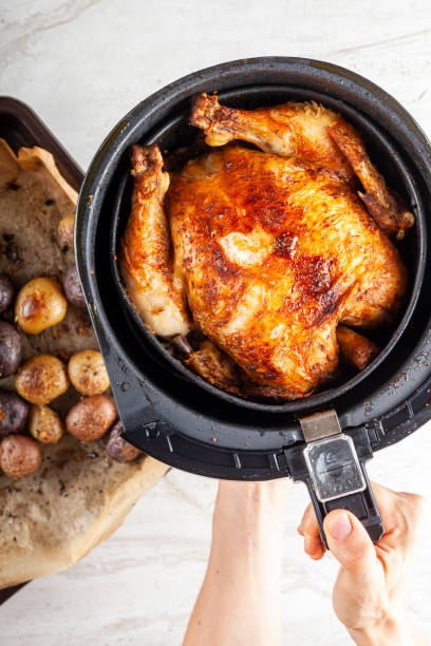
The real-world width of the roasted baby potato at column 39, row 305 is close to 4.0 cm.
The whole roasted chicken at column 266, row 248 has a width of 18.7 cm.
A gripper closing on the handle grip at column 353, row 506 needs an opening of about 4.3 cm.
